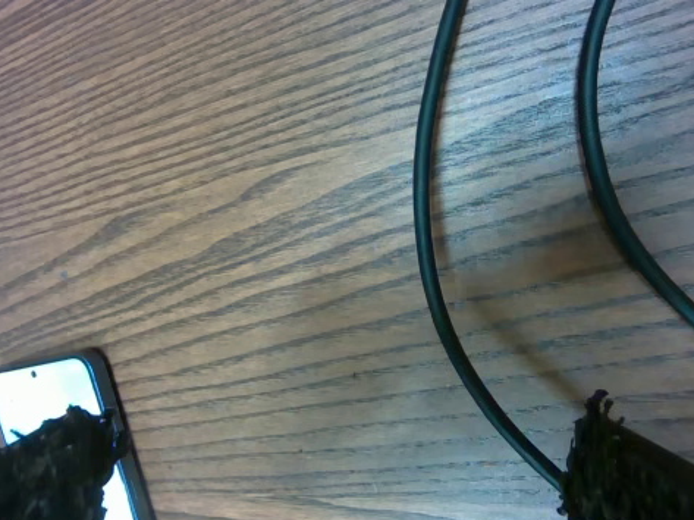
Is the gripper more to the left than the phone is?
no
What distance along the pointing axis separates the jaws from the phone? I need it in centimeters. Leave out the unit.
9.8
